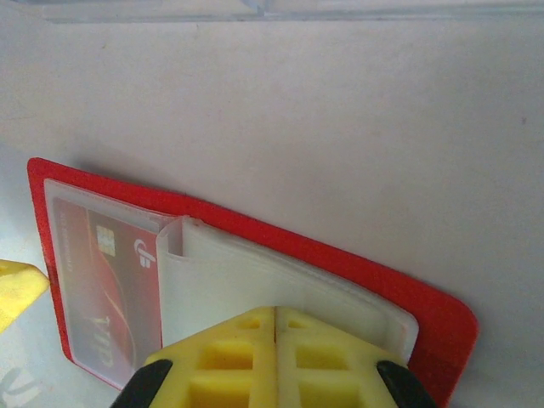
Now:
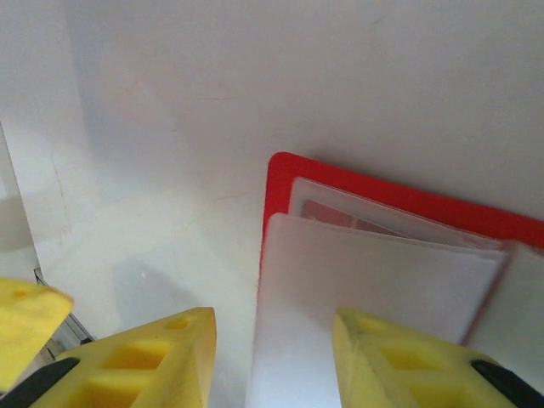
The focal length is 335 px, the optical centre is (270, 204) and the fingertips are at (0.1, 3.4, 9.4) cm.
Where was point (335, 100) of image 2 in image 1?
[95, 112]
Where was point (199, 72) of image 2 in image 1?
[2, 93]
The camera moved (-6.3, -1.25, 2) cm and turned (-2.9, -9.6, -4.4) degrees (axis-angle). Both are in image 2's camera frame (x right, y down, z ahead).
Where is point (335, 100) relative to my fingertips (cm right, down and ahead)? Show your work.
In image 1: (95, 112)
Lens distortion: small
Corrected for the turn = (95, 112) rotated by (2.9, 9.6, 4.4) degrees = (167, 90)
Shift in x = 167 - 335 = -168 px
Pixels from centre = 167 - 270 = -103 px
Depth = (focal length * move right - pixels from centre * move ahead) / shift = (335 * (-6.3) - (-103) * 2) / (-168) = (-2110.5 - (-206)) / (-168) = -1904.5 / (-168) = 11.3 cm
Right of the camera = (x - centre x) * depth / focal length = (335 - 270) * 11.3 / 335 = 2.2 cm
Down from the camera = (y - centre y) * depth / focal length = (100 - 204) * 11.3 / 335 = -3.5 cm
Offset = (right, down, depth) - fingertips = (2.2, -3.5, 11.3) - (0.1, 3.4, 9.4) = (2.1, -6.9, 1.9) cm
Is that point where the fingertips would close? no
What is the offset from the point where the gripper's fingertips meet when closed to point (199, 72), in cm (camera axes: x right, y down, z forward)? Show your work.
In image 1: (2, 93)
Lens distortion: small
Corrected for the turn = (2, 93) rotated by (2.9, 9.6, 4.4) degrees = (89, 70)
Shift in x = 89 - 199 = -110 px
Pixels from centre = 89 - 270 = -181 px
Depth = (focal length * move right - pixels from centre * move ahead) / shift = (335 * (-6.3) - (-181) * 2) / (-110) = (-2110.5 - (-362)) / (-110) = -1748.5 / (-110) = 15.9 cm
Right of the camera = (x - centre x) * depth / focal length = (199 - 270) * 15.9 / 335 = -3.4 cm
Down from the camera = (y - centre y) * depth / focal length = (72 - 204) * 15.9 / 335 = -6.3 cm
Offset = (right, down, depth) - fingertips = (-3.4, -6.3, 15.9) - (0.1, 3.4, 9.4) = (-3.5, -9.7, 6.5) cm
Is that point where the fingertips would close? no
